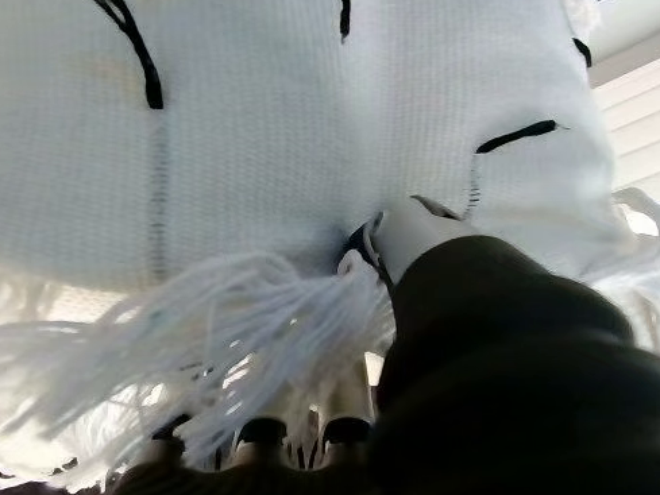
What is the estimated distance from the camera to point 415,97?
0.390ft

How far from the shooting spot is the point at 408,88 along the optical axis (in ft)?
0.389

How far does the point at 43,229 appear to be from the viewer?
0.092 m

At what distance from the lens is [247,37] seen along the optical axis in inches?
4.13
